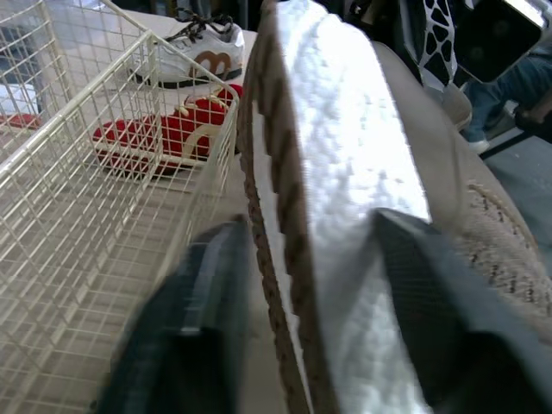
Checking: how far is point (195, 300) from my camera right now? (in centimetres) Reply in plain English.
Around 6.2 centimeters.
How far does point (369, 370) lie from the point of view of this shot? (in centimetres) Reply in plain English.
8.2 centimeters, roughly.
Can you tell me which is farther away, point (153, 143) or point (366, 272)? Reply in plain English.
Point (153, 143) is further away.
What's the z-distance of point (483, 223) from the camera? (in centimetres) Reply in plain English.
I'd say 11.1 centimeters.
